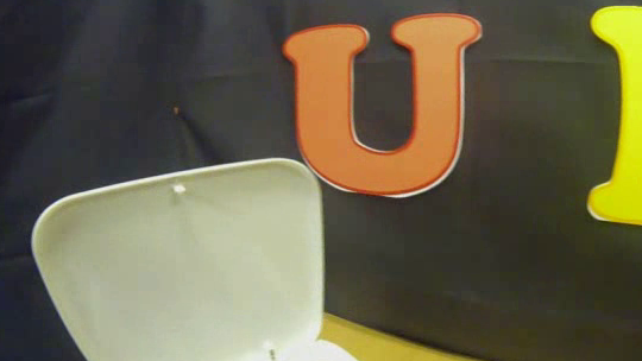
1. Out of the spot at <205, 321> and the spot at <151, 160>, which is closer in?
the spot at <205, 321>
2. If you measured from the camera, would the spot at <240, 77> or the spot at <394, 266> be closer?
the spot at <394, 266>
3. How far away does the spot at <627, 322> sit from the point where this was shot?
approx. 0.374m
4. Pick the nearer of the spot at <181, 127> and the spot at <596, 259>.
the spot at <596, 259>
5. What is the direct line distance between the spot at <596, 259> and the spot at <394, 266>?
approx. 0.315m
